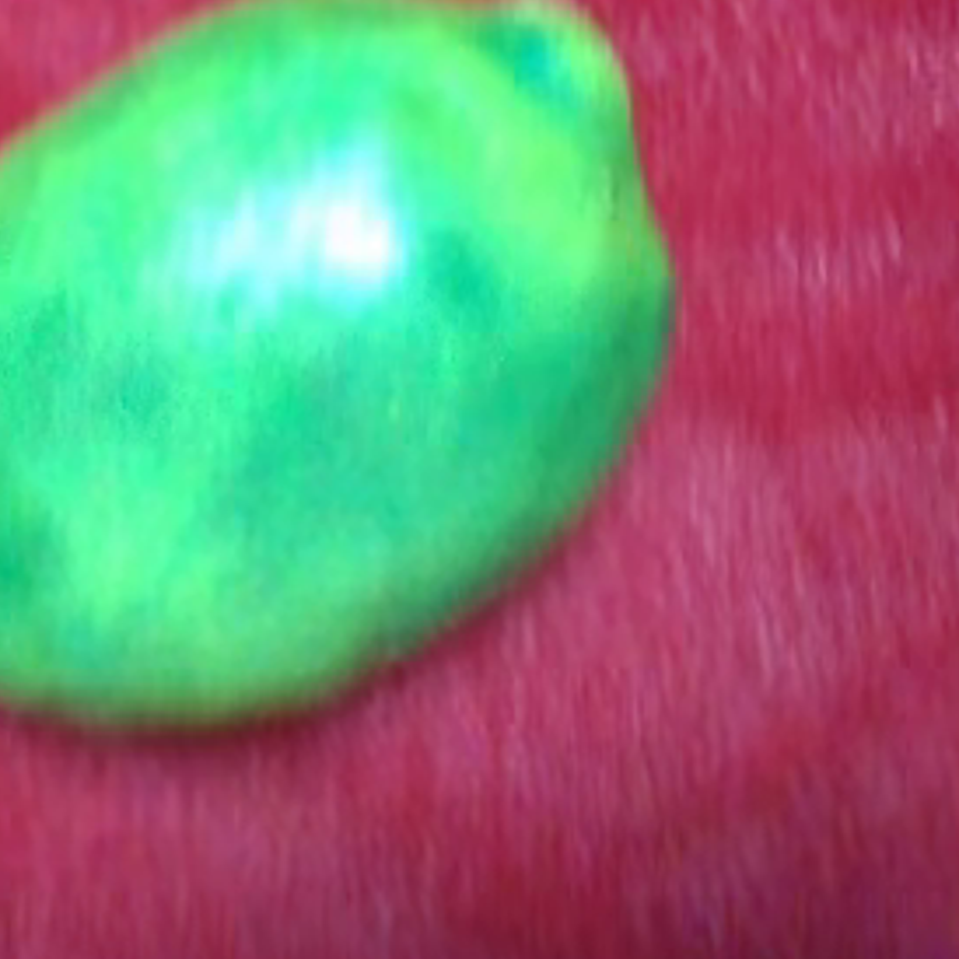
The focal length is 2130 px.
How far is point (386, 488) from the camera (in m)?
0.182
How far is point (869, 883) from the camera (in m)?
0.248
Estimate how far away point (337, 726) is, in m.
0.247
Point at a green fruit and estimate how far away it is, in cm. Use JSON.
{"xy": [285, 337], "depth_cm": 17.8}
